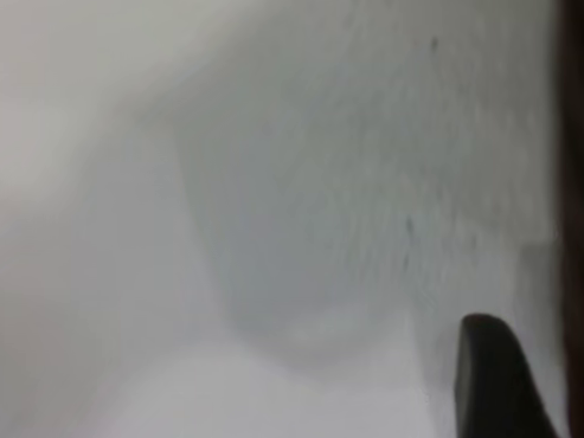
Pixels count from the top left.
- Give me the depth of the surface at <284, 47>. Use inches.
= 6.6
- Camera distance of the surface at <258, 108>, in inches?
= 6.8
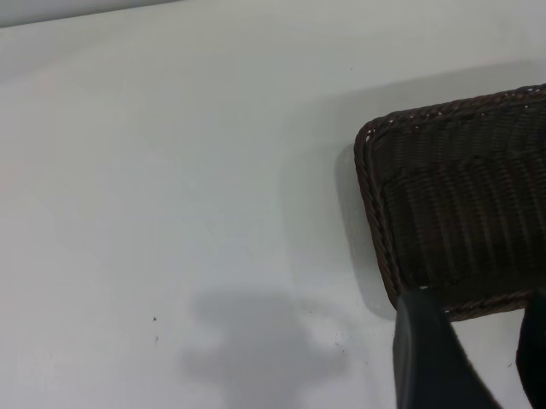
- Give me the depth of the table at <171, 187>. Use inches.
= 23.5
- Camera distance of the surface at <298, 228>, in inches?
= 23.0
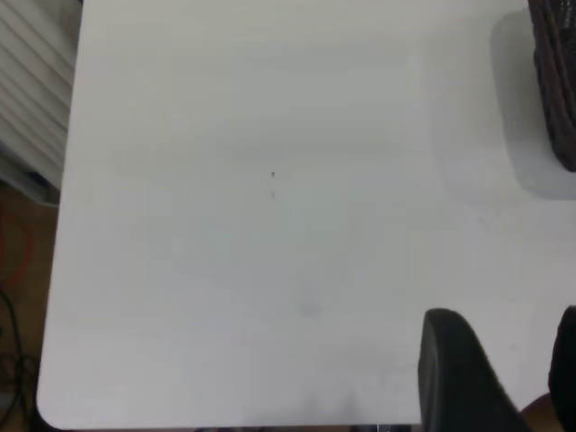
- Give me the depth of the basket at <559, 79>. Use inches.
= 17.3
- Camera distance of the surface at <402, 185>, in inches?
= 20.7
